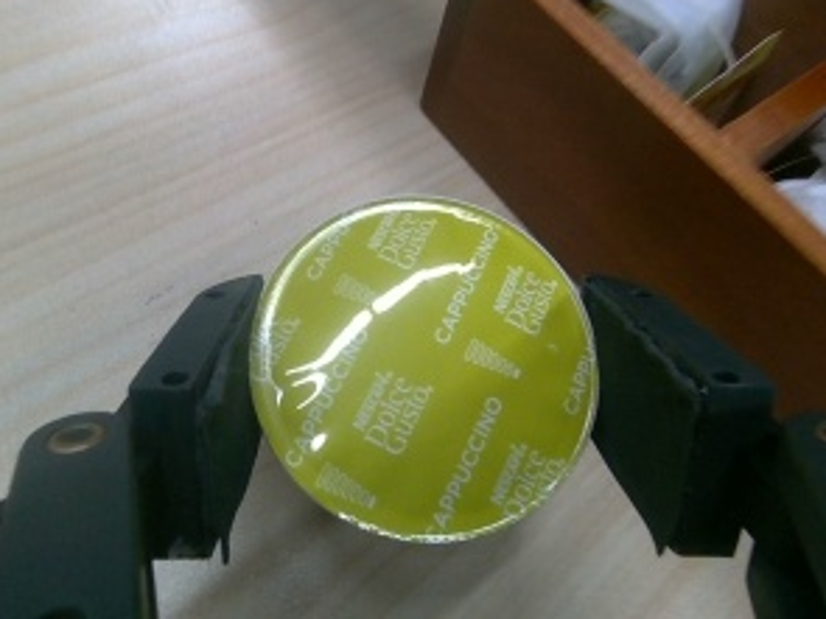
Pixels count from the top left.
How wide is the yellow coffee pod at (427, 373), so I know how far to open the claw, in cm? Approx. 4.7 centimetres.
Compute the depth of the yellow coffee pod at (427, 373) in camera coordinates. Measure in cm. Approx. 8.3 centimetres.
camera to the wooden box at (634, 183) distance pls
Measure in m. Approx. 0.119 metres.
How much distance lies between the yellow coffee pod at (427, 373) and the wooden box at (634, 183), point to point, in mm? Approx. 66 millimetres.
